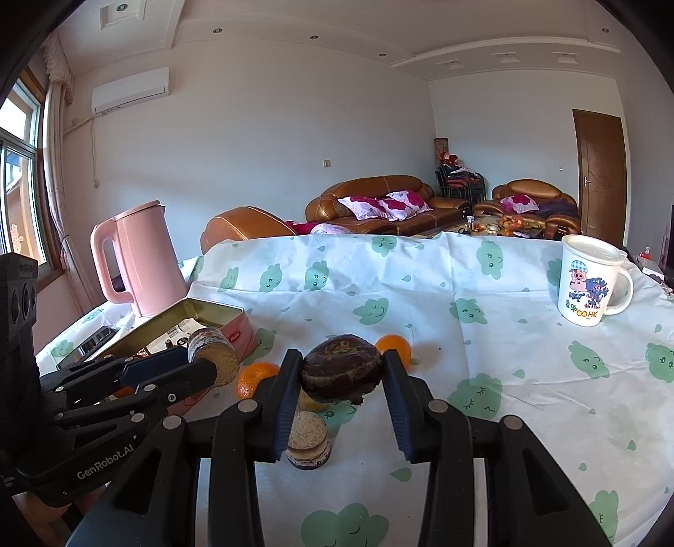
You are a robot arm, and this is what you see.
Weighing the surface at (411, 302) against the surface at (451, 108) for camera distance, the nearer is the surface at (411, 302).
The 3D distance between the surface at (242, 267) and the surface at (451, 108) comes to 4.80 m.
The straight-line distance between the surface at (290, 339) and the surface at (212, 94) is 2.80 m.
